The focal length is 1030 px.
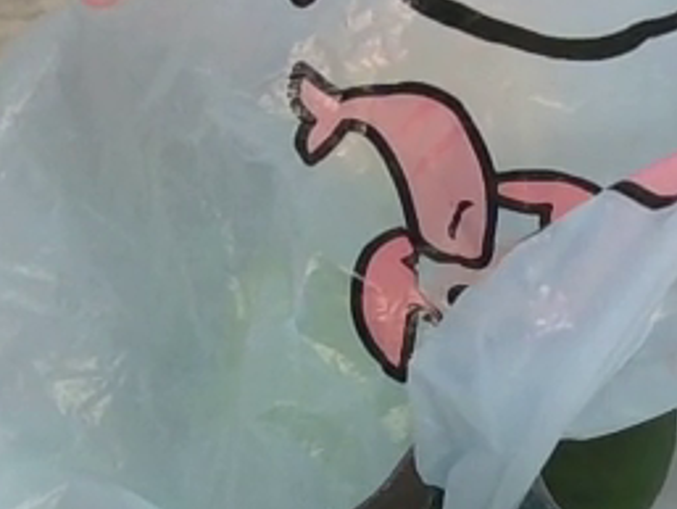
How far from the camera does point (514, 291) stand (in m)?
0.115

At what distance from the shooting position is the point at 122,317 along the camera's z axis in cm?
25.7

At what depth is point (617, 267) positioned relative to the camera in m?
0.111

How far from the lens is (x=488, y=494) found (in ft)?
0.344

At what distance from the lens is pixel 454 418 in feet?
0.375

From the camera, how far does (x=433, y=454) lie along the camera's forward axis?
117 mm

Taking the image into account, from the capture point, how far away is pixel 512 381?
4.35 inches

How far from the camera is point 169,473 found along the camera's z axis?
24.9 centimetres
